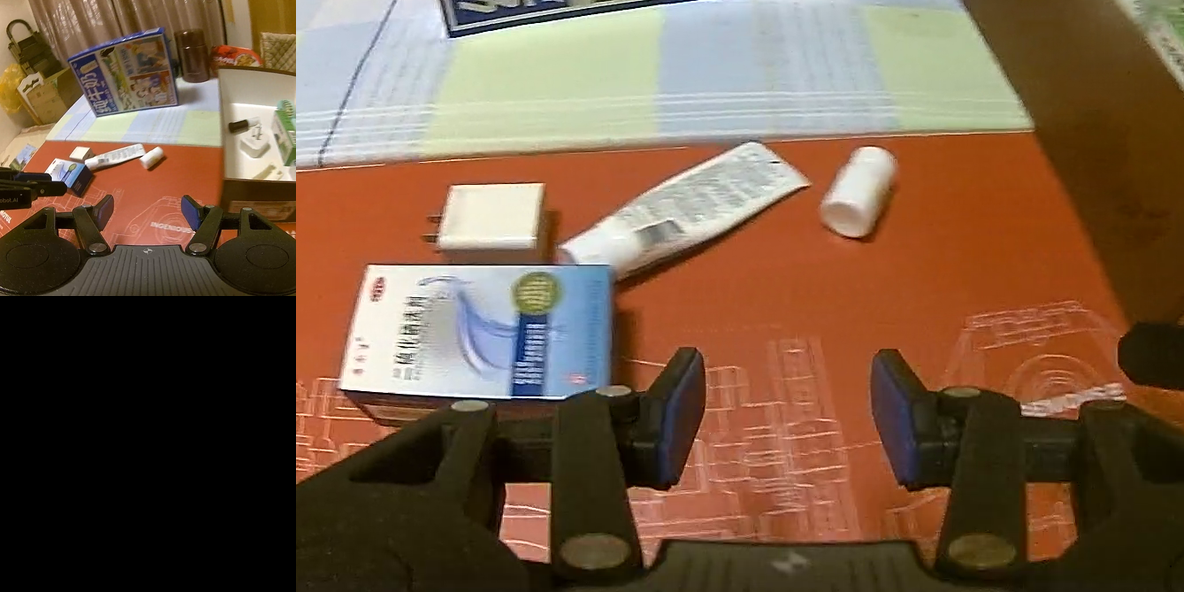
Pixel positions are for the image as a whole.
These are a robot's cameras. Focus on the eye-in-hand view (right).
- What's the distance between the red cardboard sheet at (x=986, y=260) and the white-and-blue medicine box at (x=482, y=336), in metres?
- 0.255m
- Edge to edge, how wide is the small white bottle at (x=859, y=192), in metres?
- 0.031m
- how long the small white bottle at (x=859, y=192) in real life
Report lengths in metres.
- 0.054m
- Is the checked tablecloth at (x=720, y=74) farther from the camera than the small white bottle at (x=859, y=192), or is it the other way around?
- The checked tablecloth
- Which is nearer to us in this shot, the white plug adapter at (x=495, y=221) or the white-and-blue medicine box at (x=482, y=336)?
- The white-and-blue medicine box
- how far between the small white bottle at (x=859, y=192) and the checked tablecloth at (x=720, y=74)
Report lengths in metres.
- 0.135m
